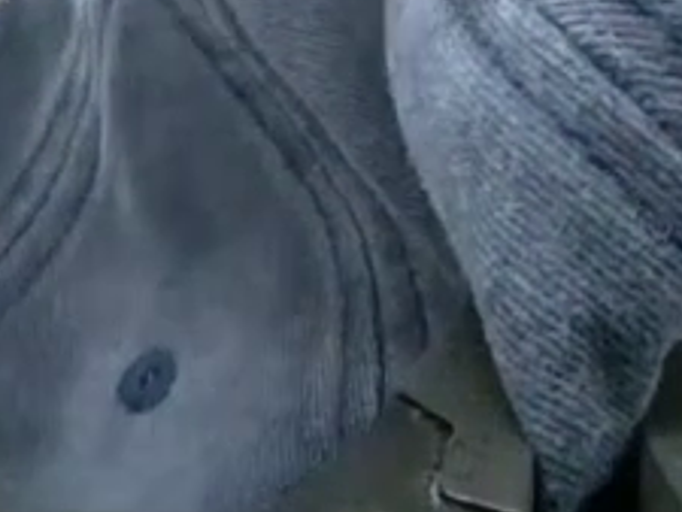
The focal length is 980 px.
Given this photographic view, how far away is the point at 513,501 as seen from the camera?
6.3 centimetres

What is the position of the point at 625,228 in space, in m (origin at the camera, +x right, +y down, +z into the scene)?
(0.022, -0.002, 0.075)

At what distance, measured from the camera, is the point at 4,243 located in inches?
5.20

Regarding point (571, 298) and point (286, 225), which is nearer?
point (571, 298)

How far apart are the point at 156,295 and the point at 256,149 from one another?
0.02m

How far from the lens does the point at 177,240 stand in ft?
0.39

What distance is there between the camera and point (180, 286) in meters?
0.12

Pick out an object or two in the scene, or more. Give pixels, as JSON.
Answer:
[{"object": "blue hat", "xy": [389, 128]}]

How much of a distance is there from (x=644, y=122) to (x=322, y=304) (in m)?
0.05

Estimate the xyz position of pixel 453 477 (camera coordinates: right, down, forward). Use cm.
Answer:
(0.7, 1.4, 6.5)

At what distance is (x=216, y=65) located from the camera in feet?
0.37

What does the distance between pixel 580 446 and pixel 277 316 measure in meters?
0.05

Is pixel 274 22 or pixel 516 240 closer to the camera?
pixel 516 240

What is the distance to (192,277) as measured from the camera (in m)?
0.12

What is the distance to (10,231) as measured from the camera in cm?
13.2

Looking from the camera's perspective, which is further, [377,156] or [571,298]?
[377,156]

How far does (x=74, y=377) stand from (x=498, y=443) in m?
0.07

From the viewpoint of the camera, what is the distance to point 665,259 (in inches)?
2.95
